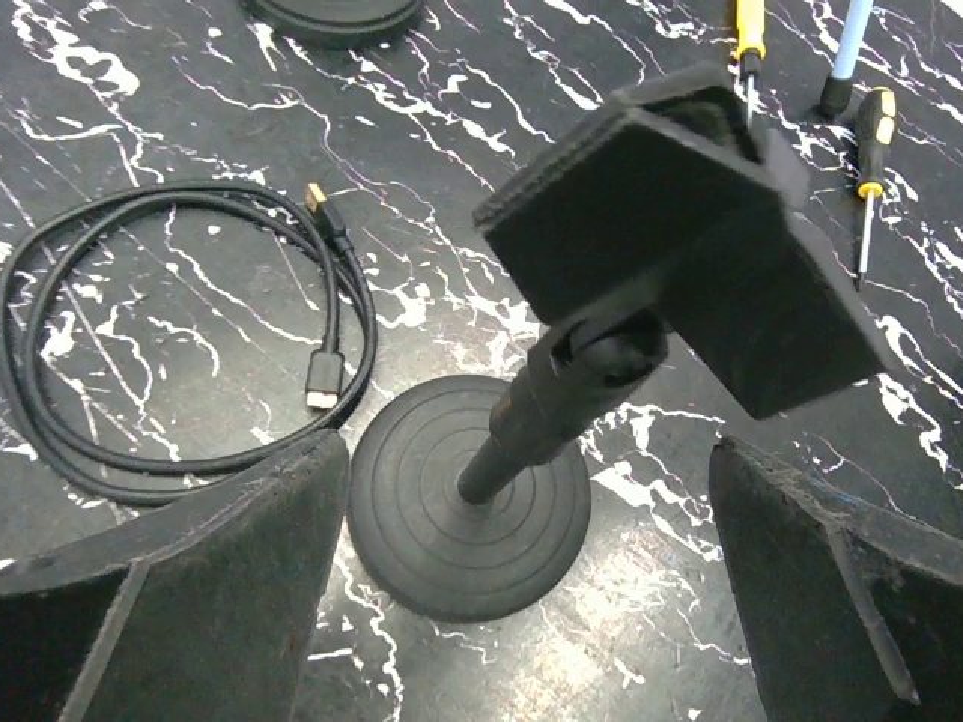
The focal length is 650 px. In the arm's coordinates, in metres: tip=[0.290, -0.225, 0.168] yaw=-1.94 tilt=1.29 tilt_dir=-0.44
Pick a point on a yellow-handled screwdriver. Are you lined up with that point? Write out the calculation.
Yellow-handled screwdriver: pixel (874, 121)
Spot straight below the gripper: (527, 444)
Error right in the picture ≈ 0.268 m
Error up in the picture ≈ 0.282 m
Picture right, in the arm's axes = (cos(yaw), sin(yaw)) = (cos(-1.94), sin(-1.94)) = (-0.361, -0.933)
Picture up, in the arm's axes = (-sin(yaw), cos(yaw)) = (0.933, -0.361)
Move = error right * picture right + error up * picture up = 0.268 * (-0.361, -0.933) + 0.282 * (0.933, -0.361) = (0.166, -0.352) m
Goal = tip + move = (0.290, -0.225) + (0.166, -0.352) = (0.456, -0.577) m
Length of the move = sqrt(0.166^2 + (-0.352)^2) = 0.389 m
Lined up (within 0.02 m)? 0.389 >= 0.02, so no
